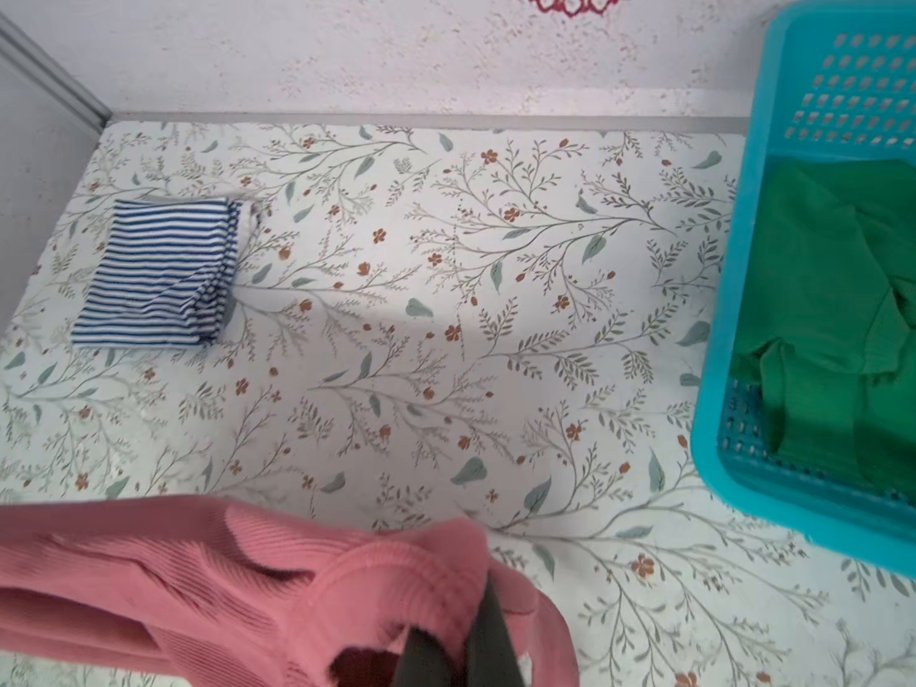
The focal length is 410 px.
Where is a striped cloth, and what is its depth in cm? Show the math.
Location: (158, 294)
Opposite edges: (141, 347), (183, 201)
Size in the image = √((183 − 141)² + (347 − 201)²) = 152 px
Real size ≈ 16.9 cm
Distance = focal length × real size ÷ size in the image = 410 × 16.9 ÷ 152 = 45.6 cm
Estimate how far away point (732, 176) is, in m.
0.387
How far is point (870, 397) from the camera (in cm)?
28.4
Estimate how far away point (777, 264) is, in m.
0.308
